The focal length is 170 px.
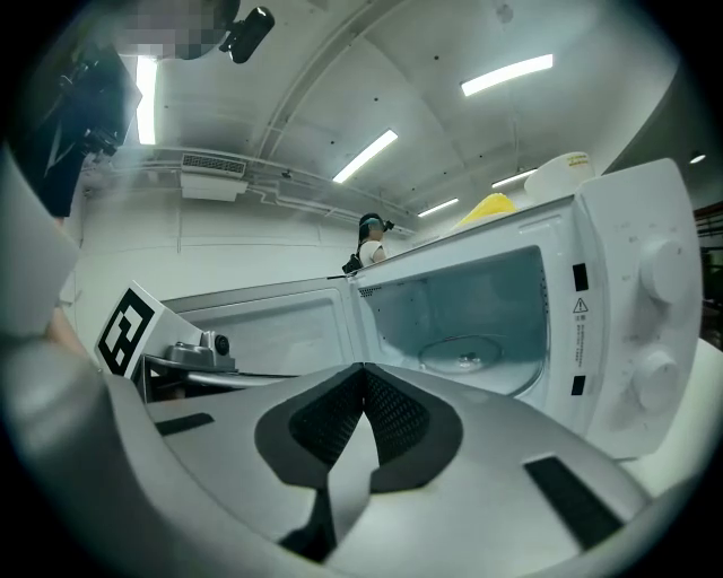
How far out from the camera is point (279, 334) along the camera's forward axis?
0.257 metres

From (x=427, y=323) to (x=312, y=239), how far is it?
3116mm

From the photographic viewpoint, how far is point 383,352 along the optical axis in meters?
0.349

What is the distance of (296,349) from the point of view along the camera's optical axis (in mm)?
267

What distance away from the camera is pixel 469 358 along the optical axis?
285 mm

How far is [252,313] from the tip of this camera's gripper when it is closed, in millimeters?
207

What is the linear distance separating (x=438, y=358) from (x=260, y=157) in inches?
127.50

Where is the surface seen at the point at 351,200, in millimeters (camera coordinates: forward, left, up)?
(3534, 243, 1863)

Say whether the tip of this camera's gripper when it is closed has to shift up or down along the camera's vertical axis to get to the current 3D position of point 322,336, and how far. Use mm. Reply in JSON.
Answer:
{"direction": "down", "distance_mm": 41}

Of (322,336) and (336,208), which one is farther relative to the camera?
(336,208)

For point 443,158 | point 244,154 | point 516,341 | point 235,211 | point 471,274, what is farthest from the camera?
point 443,158

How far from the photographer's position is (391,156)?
2.627 m

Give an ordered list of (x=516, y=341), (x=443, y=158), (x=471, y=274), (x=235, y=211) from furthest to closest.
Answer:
(x=443, y=158), (x=235, y=211), (x=471, y=274), (x=516, y=341)

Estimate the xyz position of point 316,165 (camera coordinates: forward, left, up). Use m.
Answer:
(2.604, 0.815, 2.114)

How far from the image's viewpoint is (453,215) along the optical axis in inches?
158.65

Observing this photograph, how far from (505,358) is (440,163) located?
12.706 feet

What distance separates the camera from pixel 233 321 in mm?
220

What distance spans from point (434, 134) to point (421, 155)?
19.44 inches

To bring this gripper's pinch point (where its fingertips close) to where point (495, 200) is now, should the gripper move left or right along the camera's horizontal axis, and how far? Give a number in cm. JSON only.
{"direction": "right", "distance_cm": 19.2}

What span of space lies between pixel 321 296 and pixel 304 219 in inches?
130.28

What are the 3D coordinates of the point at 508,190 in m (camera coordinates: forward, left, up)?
(3.023, -3.502, 2.267)

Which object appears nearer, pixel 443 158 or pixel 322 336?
pixel 322 336

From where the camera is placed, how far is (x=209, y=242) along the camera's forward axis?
6.769 ft

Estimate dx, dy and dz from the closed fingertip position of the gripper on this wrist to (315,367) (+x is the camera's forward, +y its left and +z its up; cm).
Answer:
(17.0, 7.6, -9.3)

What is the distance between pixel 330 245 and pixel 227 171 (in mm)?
2210

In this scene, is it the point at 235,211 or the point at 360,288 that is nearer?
the point at 360,288

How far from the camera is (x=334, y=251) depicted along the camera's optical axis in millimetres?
3452
